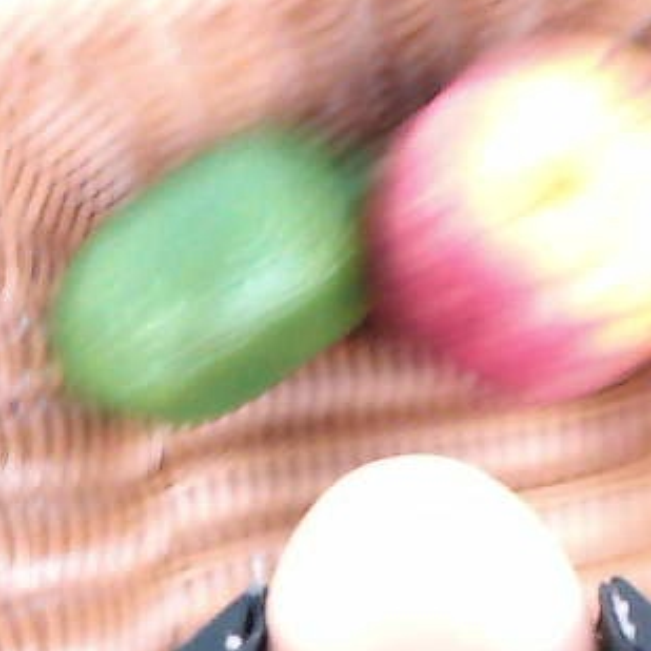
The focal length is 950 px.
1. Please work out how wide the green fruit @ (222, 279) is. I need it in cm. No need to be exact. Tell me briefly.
For the green fruit @ (222, 279), the width is 5 centimetres.
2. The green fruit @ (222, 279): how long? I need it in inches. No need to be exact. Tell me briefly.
The physical length of the green fruit @ (222, 279) comes to roughly 3 inches.
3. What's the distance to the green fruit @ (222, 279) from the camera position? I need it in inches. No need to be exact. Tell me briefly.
In this image, the depth of the green fruit @ (222, 279) is roughly 8 inches.
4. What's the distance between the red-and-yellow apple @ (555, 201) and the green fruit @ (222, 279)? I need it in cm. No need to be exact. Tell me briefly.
Measured point to point, the red-and-yellow apple @ (555, 201) and the green fruit @ (222, 279) are 7 centimetres apart.
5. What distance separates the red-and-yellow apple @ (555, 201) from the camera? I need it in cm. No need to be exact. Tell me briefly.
From the lens, the red-and-yellow apple @ (555, 201) is about 19 centimetres away.
